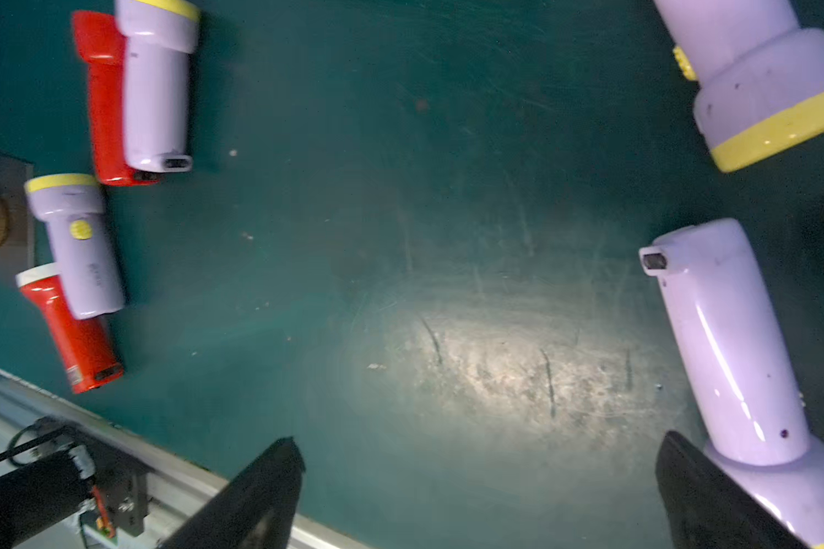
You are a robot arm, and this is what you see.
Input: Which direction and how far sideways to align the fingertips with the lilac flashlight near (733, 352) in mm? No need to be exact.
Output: From here, 99 mm right.
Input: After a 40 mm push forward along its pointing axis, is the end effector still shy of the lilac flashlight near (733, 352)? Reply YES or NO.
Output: YES
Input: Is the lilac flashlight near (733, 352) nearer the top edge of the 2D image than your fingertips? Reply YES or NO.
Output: YES.
